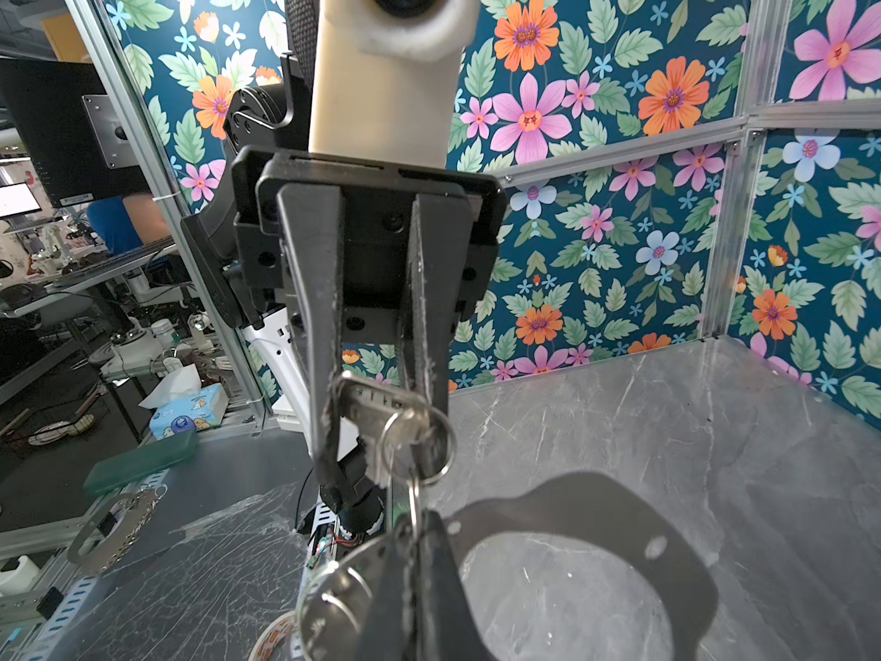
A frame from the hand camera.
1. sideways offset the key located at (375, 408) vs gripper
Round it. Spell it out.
Left: one centimetre.
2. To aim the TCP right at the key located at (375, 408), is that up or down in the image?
Up.
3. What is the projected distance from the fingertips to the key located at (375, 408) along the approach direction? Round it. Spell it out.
One centimetre.
